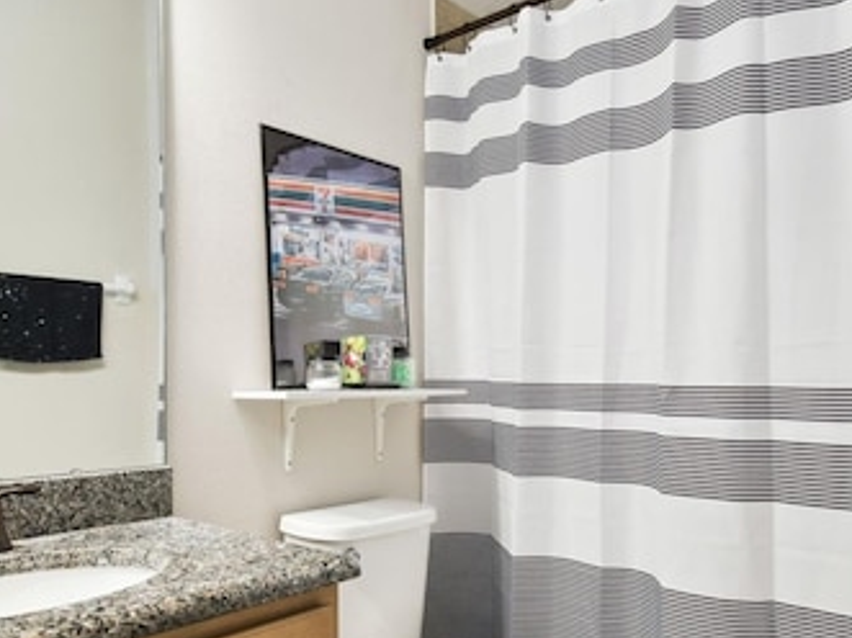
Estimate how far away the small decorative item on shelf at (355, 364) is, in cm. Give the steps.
Edges: (354, 335), (354, 387)
Physical size ≈ 12.9 cm
Apparent size = 387 - 335 = 52 px
Focal length ≈ 680 px
Depth = focal length · physical size / apparent size = 680 · 12.9 / 52 = 168.7 cm
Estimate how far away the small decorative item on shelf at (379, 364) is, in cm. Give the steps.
Edges: (378, 335), (379, 387)
Physical size ≈ 13.2 cm
Apparent size = √((379 - 378)² + (387 - 335)²) = 52 px
Depth = focal length · physical size / apparent size = 680 · 13.2 / 52 = 172.6 cm
